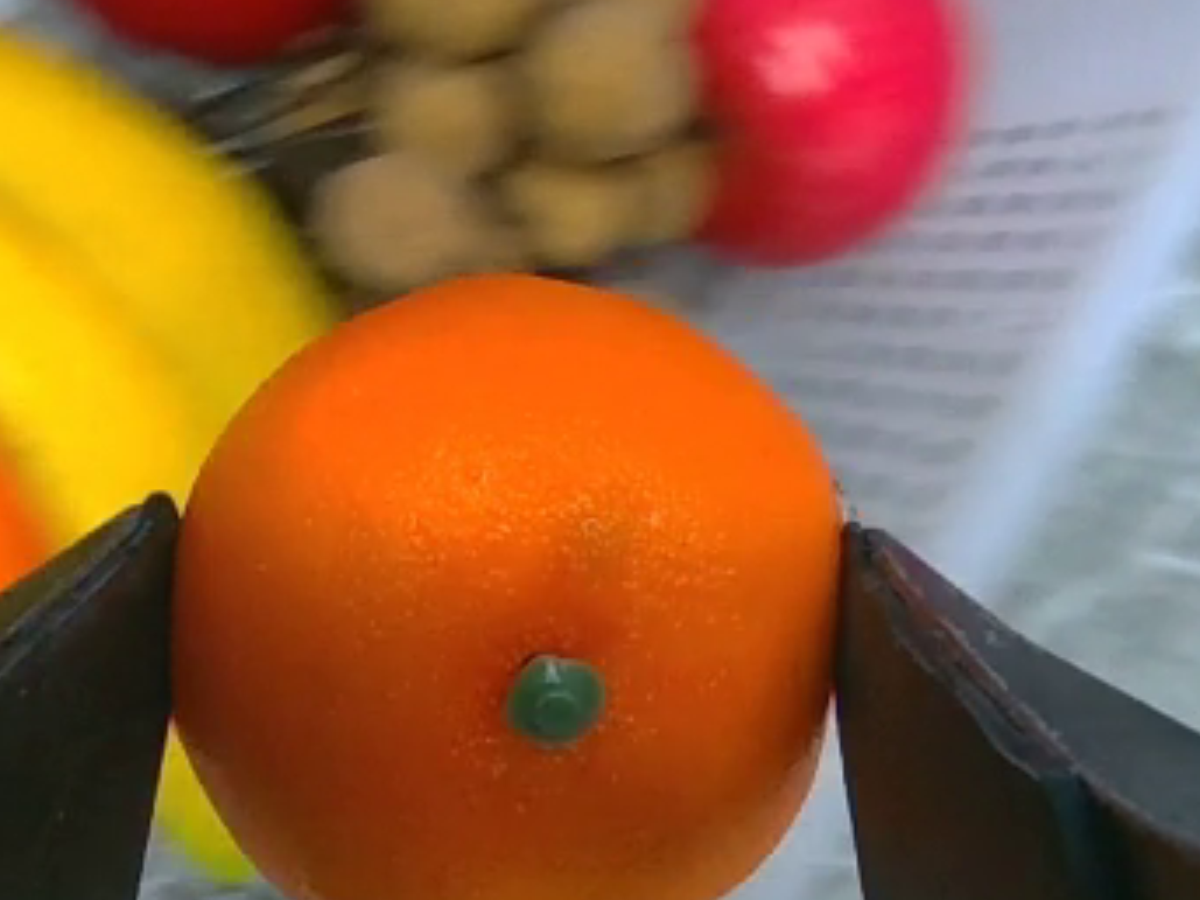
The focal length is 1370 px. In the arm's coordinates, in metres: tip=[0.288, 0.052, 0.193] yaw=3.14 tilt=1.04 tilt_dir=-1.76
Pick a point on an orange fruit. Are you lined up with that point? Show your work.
Orange fruit: pixel (512, 544)
Where the gripper would land if it went straight down: (517, 550)
Offset right in the picture ≈ -0.007 m
Offset up in the picture ≈ 0.000 m
Picture right, in the arm's axes = (cos(yaw), sin(yaw)) = (cos(3.14), sin(3.14)) = (-1.000, 0.002)
Picture up, in the arm's axes = (-sin(yaw), cos(yaw)) = (-0.002, -1.000)
Move = offset right × picture right + offset up × picture up = -0.007 × (-1.000, 0.002) + 0.000 × (-0.002, -1.000) = (0.007, 0.000) m
New position = tip + move = (0.288, 0.052) + (0.007, 0.000) = (0.295, 0.052) m
Length of the move = √(0.007² + 0.000²) = 0.007 m
Lined up (within 0.02 m)? 0.007 < 0.02, so yes
